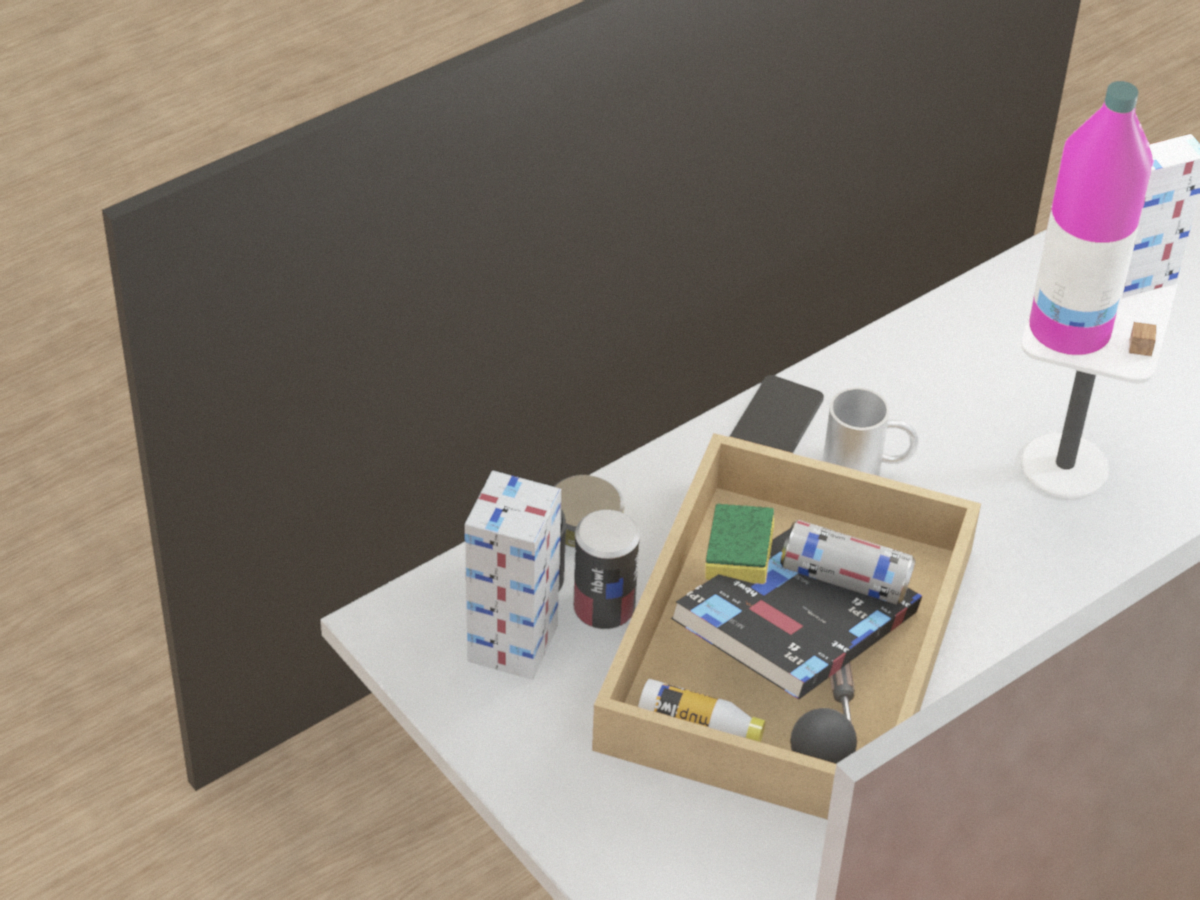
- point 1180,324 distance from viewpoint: 3.0 metres.
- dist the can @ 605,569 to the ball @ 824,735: 0.3 metres.
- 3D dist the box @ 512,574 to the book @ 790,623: 0.3 metres.
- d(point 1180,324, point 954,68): 0.6 metres.
